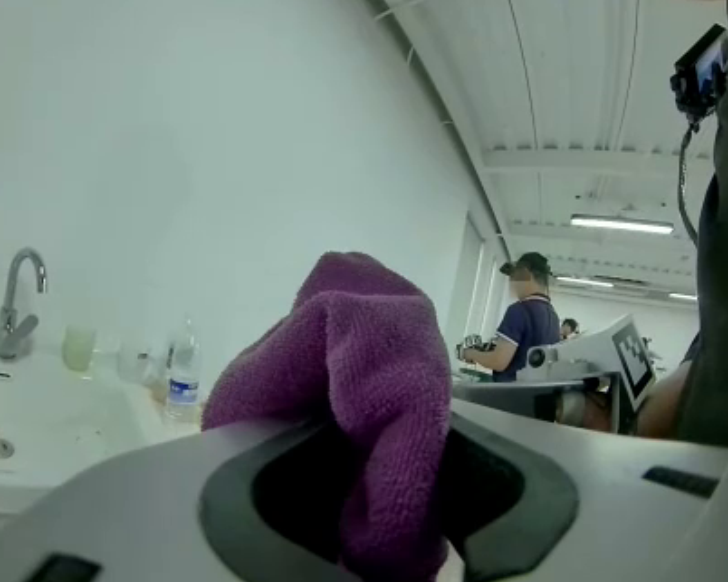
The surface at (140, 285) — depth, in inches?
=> 26.2 in
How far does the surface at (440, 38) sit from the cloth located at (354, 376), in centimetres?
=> 218.8 cm
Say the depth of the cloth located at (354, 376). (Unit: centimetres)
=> 7.5 cm
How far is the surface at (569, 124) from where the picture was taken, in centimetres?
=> 167.4 cm
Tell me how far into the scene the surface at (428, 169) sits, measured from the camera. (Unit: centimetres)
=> 190.5 cm
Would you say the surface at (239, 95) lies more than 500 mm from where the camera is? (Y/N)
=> Y
